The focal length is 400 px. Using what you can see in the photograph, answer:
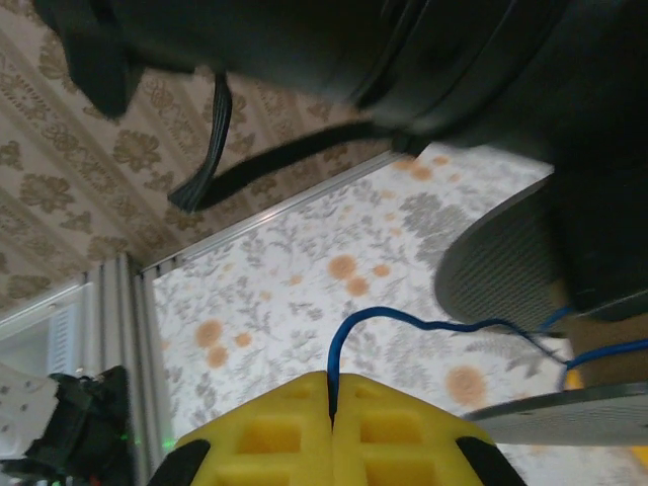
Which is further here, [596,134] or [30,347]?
[30,347]

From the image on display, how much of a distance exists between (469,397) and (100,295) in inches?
22.23

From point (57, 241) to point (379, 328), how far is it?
1.703ft

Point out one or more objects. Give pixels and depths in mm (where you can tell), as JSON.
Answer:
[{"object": "spool", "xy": [496, 268], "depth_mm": 157}, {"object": "blue cable", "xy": [407, 318]}, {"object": "aluminium frame post", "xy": [111, 304], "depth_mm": 614}]

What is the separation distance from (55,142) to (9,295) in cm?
30.4

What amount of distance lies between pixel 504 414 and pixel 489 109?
0.305 feet

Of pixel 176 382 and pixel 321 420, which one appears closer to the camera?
pixel 321 420

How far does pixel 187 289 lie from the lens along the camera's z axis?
0.59m

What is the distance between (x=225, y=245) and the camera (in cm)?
63.2

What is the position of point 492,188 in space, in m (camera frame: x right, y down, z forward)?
(0.238, -0.077, 0.566)

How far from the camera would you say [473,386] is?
1.350ft

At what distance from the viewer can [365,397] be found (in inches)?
3.08

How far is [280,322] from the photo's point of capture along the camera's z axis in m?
0.52

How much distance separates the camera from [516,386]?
0.40 m

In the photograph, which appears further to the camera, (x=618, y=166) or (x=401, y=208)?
(x=401, y=208)

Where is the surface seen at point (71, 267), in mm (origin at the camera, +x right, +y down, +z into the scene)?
(-431, 42, 660)

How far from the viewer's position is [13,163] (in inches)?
20.44

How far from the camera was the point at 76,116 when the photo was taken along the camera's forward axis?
1.676ft
